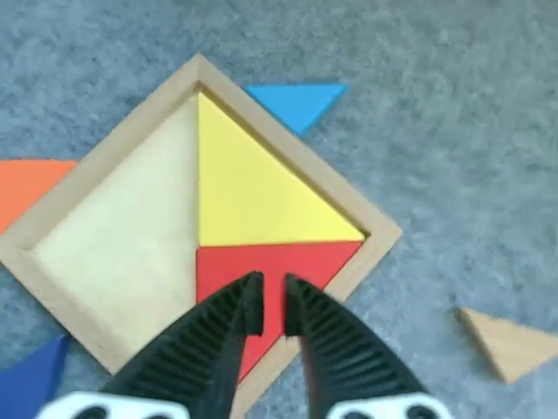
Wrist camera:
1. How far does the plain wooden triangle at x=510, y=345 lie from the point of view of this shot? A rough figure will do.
Maybe 156 millimeters.
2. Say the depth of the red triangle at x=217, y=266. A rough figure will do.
158 millimeters from the camera.
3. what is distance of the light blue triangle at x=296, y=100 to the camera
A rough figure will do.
Estimated at 173 millimeters.
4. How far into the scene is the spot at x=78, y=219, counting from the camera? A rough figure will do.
Looks like 166 millimeters.
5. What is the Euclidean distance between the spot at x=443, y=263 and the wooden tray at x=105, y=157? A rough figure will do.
About 152 millimeters.
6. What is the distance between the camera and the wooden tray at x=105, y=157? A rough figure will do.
I'd estimate 168 millimeters.
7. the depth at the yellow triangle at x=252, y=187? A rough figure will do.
About 164 millimeters from the camera.
